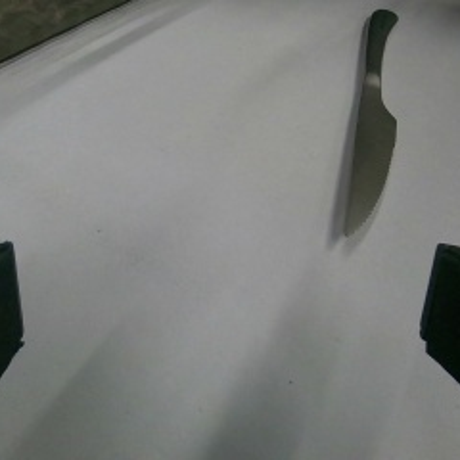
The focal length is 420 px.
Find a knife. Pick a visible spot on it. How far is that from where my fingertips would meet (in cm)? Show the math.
Where the fingertips would meet: at (219, 257), depth ≈ 11.4 cm
Knife: at (374, 140), depth ≈ 20.2 cm
Forward = object depth − fingertip depth = 20.2 − 11.4 = 8.8 cm
Right of the fingertips ≈ 8.3 cm
Down from the fingertips ≈ -5.1 cm
Total distance = √(forward² + right² + down²) = √(8.8² + 8.3² + (-5.1)²) = 13.1 cm
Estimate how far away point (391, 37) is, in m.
0.284
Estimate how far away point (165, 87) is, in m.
0.210
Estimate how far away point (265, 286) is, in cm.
14.7
